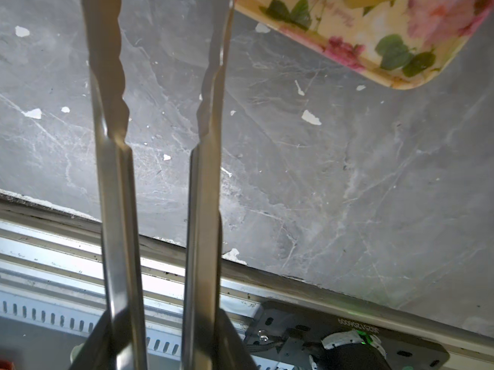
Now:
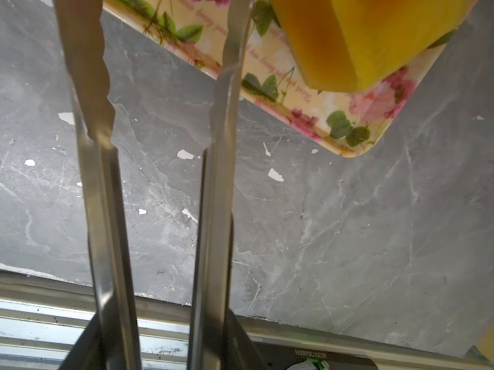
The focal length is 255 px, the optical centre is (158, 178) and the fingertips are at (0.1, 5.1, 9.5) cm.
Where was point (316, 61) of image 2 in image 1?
out of view
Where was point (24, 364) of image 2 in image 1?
[71, 292]
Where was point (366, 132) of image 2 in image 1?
[431, 58]
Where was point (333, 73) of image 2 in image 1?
out of view
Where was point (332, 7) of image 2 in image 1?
out of view
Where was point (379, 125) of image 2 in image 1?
[449, 47]
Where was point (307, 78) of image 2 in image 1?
out of view
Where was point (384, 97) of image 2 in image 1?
[459, 10]
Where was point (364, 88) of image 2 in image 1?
out of view
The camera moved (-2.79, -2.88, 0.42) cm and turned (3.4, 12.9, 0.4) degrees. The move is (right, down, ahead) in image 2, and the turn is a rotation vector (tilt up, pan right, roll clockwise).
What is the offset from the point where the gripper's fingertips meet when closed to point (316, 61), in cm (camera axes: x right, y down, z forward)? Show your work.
Same point in image 1: out of view, so can't triangulate
Estimated depth ≈ 15.6 cm
Right of the camera ≈ 9.6 cm
Down from the camera ≈ -6.7 cm
Offset = (right, down, depth) − fingertips = (9.6, -6.7, 15.6) − (0.1, 5.1, 9.5) = (9.5, -11.8, 6.1) cm
Between the fingers? no
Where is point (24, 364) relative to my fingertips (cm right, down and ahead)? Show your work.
Same point in image 1: (71, 292)
Lens distortion: small, but non-square pixels can throw off triangulation
Estimated depth ≈ 22.9 cm
Right of the camera ≈ -12.1 cm
Down from the camera ≈ 15.6 cm
Offset = (right, down, depth) − fingertips = (-12.1, 15.6, 22.9) − (0.1, 5.1, 9.5) = (-12.2, 10.5, 13.4) cm
Between the fingers? no
